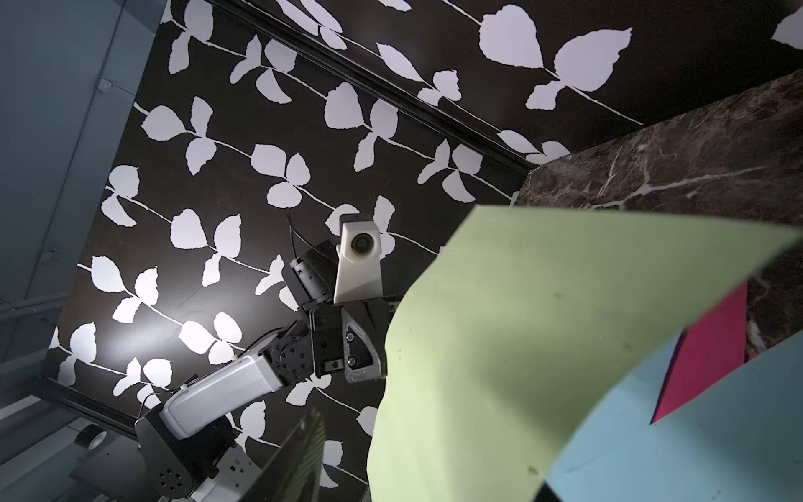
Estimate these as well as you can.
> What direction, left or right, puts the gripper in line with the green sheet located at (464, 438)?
right
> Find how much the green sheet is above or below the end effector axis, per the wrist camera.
down: 0.3 centimeters
